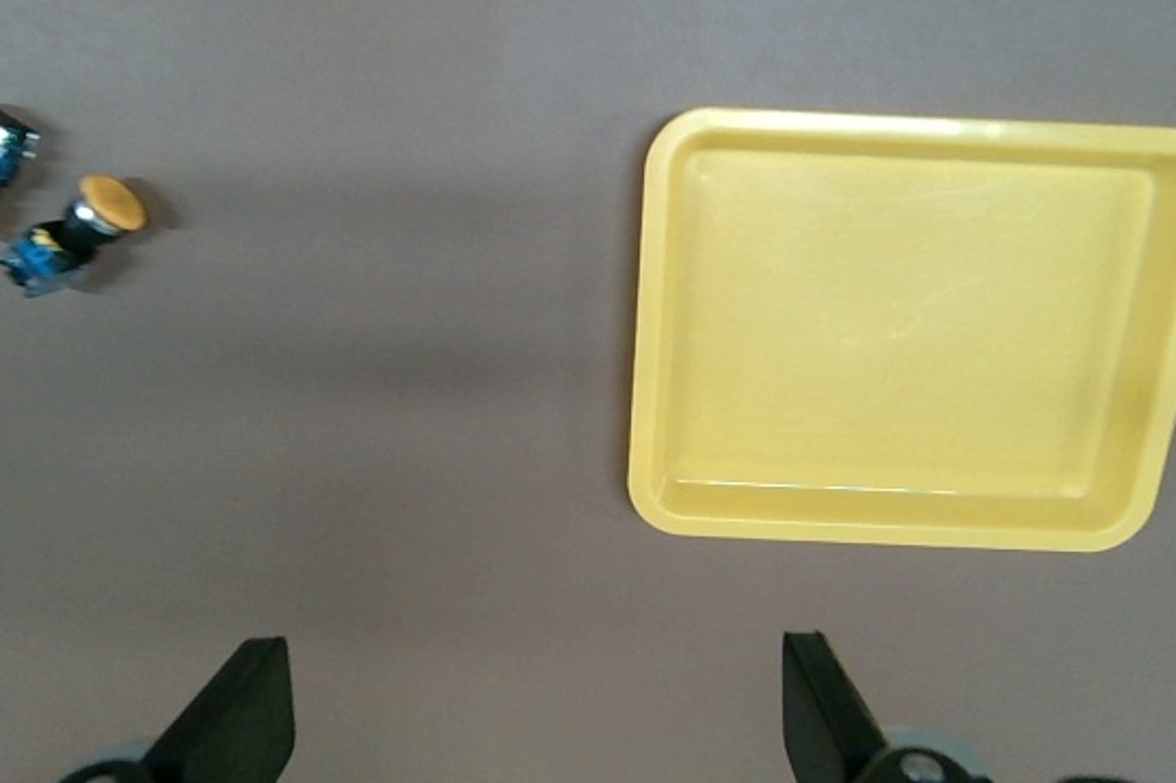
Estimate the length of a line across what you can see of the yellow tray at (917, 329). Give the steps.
Physical size ≈ 26.2 cm
Edges: (920, 543), (938, 119)
Apparent size = √((938 − 920)² + (543 − 119)²) = 424 px
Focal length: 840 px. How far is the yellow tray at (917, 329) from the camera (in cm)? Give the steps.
Distance = focal length × physical size ÷ apparent size = 840 × 26.2 ÷ 424 = 51.9 cm
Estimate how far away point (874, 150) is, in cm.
49.2
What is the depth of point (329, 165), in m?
0.506
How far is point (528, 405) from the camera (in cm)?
54.3
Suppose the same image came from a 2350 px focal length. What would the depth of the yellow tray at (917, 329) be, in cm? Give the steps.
Distance = focal length × physical size ÷ apparent size = 2350 × 26.2 ÷ 424 = 145.2 cm
